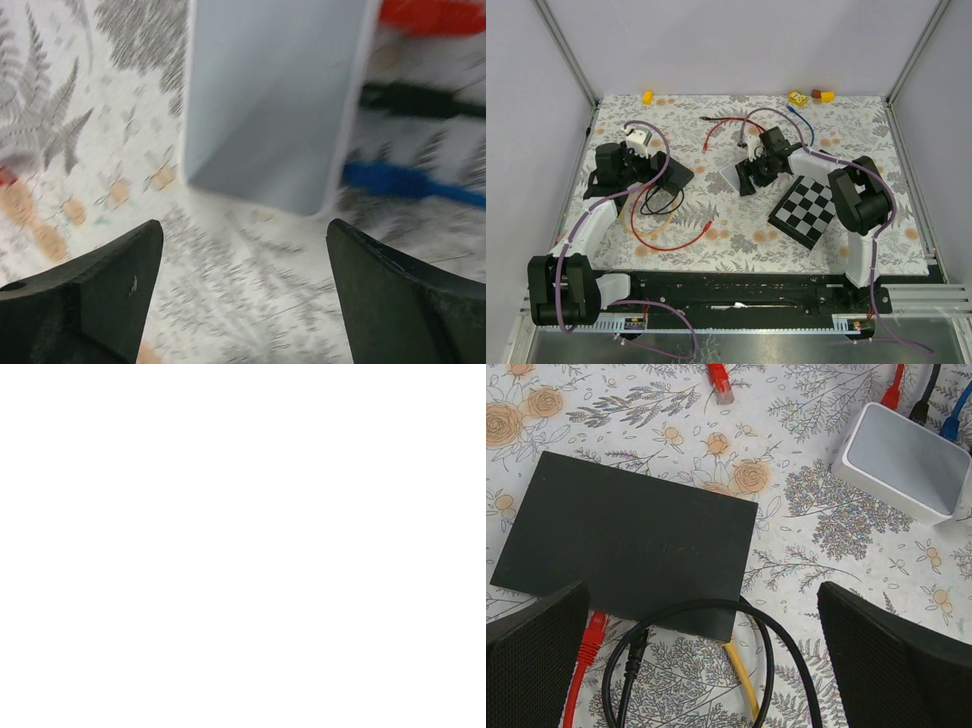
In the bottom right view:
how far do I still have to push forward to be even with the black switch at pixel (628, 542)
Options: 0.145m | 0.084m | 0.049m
0.084m
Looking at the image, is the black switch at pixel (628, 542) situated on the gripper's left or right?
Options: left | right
left
